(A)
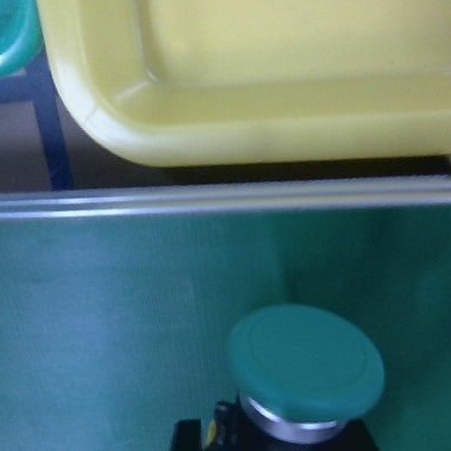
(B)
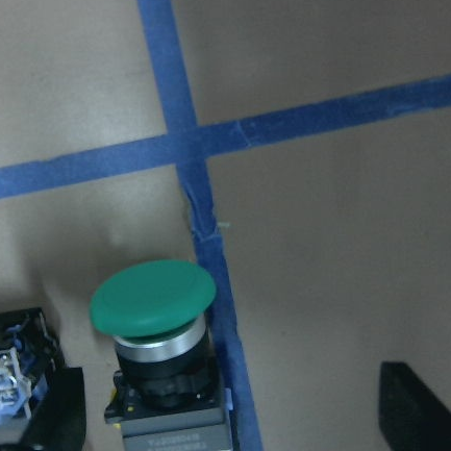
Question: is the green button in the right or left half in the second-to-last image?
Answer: Right.

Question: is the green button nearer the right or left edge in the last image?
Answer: Left.

